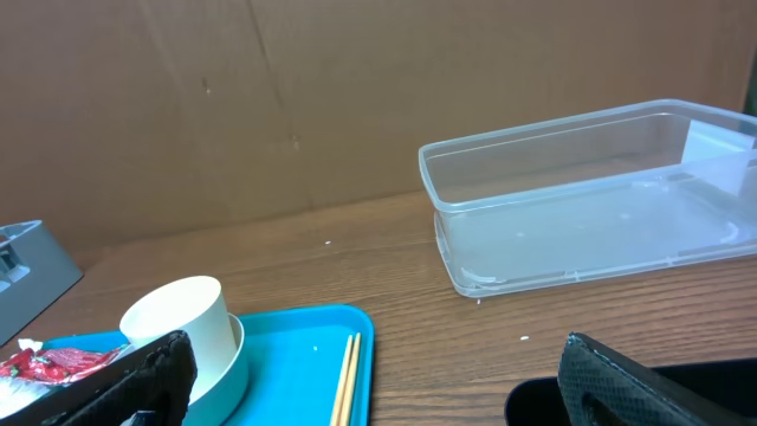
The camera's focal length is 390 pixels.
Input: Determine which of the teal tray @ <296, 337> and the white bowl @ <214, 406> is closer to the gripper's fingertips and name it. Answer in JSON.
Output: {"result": "white bowl"}
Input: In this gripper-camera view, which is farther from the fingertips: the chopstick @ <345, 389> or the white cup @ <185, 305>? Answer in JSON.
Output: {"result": "white cup"}
